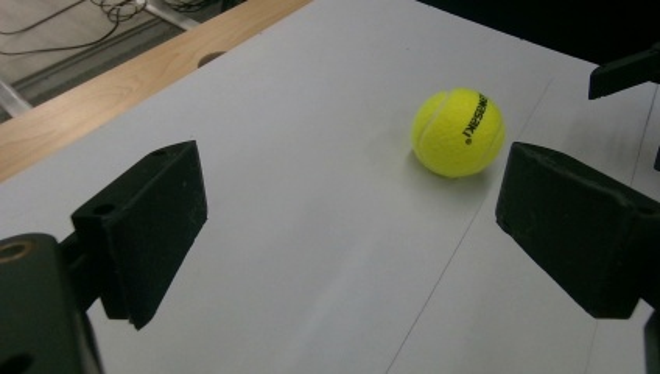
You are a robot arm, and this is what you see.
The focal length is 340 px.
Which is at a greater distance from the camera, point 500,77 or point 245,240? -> point 500,77
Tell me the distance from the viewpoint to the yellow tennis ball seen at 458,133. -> approximately 22.9 cm
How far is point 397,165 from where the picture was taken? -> approximately 28.0 cm
